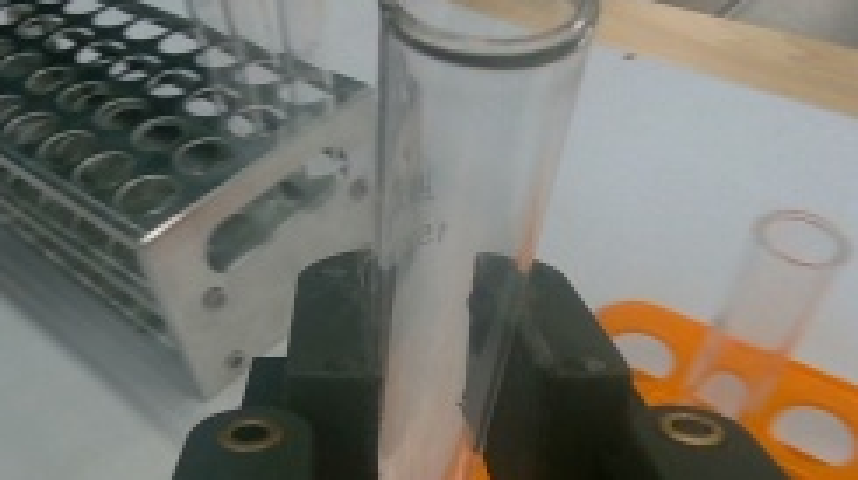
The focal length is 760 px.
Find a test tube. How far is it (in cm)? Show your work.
Location: (800, 247)
Edges: (730, 297), (799, 331)
Size in pixels = √((799 − 730)² + (331 − 297)²) = 77 px
Actual size ≈ 1.4 cm
Distance = focal length × actual size / size in pixels = 760 × 1.4 / 77 = 13.8 cm
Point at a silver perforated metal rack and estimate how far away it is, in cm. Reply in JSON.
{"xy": [173, 162], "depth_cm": 24.0}
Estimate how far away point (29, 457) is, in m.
0.260
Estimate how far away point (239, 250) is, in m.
0.251
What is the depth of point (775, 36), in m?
0.433
